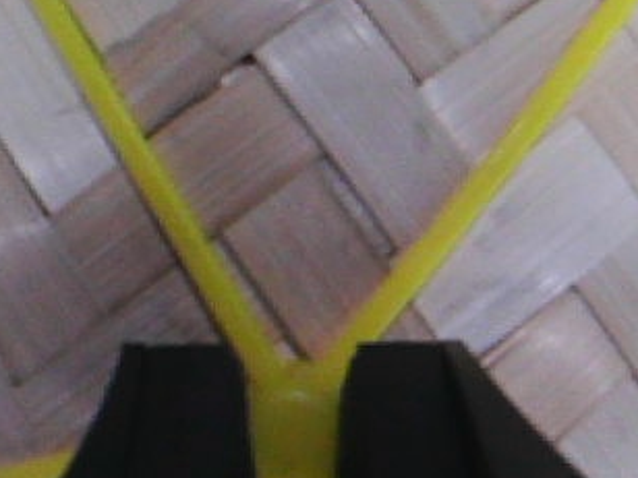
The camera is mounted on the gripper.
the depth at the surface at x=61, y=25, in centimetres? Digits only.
12.8
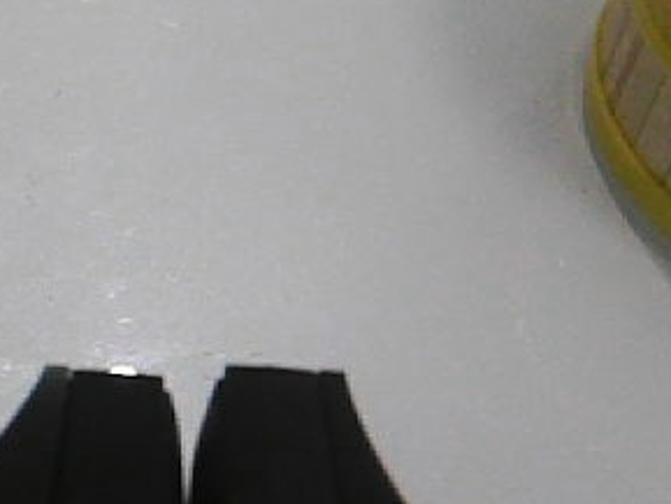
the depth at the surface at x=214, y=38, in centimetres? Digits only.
45.7
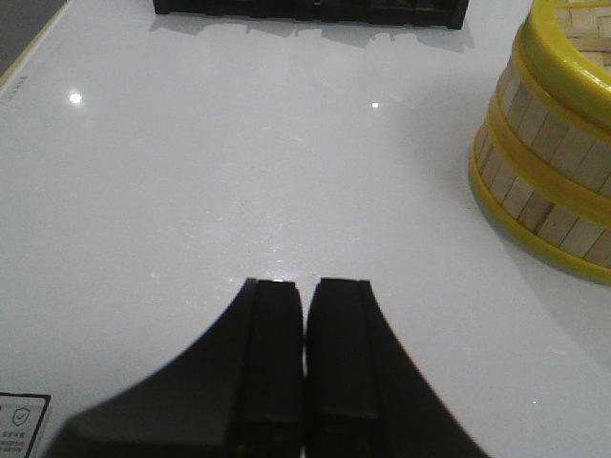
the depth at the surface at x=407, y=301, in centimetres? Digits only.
34.7
